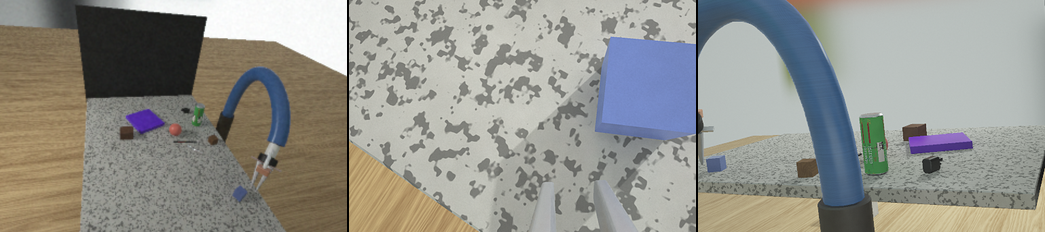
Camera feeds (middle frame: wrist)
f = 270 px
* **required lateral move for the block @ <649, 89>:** right
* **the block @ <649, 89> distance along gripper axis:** 1.6 centimeters
